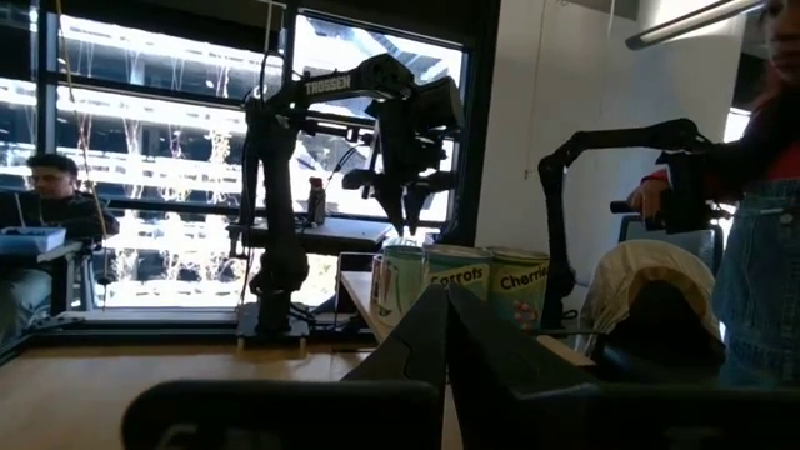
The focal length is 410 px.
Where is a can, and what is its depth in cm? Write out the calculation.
Pixel: (456, 264)
Opposite edges: (424, 268), (489, 275)
Apparent size = sqrt((489 - 424)**2 + (275 - 268)**2) = 65 px
True size ~ 6.0 cm
Depth = focal length * true size / apparent size = 410 * 6.0 / 65 = 37.8 cm
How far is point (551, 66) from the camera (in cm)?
269.3
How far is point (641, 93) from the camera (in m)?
2.789
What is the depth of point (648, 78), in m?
2.783
